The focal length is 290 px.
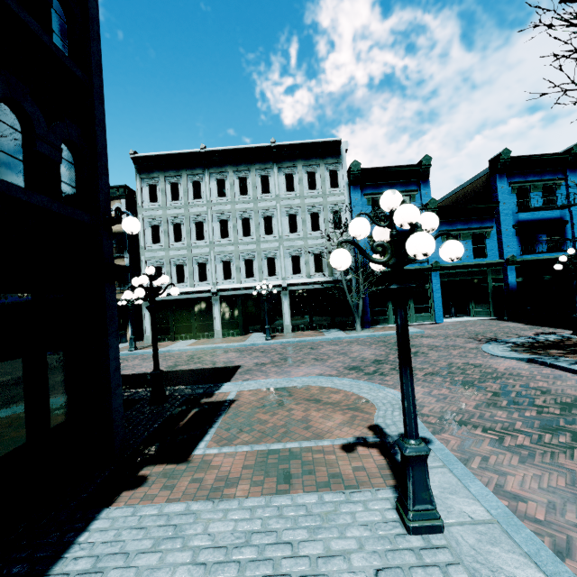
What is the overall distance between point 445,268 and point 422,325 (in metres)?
4.24

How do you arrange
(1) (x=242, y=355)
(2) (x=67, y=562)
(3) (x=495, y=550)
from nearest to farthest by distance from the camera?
(3) (x=495, y=550)
(2) (x=67, y=562)
(1) (x=242, y=355)

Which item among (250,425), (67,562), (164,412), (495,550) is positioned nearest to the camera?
(495,550)

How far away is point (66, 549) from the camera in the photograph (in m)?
3.18

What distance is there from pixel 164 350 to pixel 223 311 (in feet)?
16.5

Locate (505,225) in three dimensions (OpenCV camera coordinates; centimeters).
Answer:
(1510, -436, 2009)

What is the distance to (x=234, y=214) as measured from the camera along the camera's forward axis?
68.2 ft

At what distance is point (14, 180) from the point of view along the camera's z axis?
3861 mm

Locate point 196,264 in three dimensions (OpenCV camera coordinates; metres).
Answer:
(-6.63, -1.73, 20.89)

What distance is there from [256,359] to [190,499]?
9239 mm

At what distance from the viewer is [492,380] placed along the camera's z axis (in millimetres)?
7902

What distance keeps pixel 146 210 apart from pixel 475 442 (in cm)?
2249

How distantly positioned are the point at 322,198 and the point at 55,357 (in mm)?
19024

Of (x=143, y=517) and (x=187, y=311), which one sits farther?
(x=187, y=311)

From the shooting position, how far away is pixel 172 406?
7.44m

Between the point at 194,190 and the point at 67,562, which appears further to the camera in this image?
the point at 194,190

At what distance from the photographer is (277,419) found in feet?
20.2

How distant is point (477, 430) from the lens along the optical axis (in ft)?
17.5

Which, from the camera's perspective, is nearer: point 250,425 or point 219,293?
point 250,425

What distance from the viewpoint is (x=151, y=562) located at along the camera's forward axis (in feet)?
9.64

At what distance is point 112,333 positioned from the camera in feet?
16.9

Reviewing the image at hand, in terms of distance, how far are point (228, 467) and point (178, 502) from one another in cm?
90

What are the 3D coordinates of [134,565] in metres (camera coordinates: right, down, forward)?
(-1.55, 2.80, 2.91)
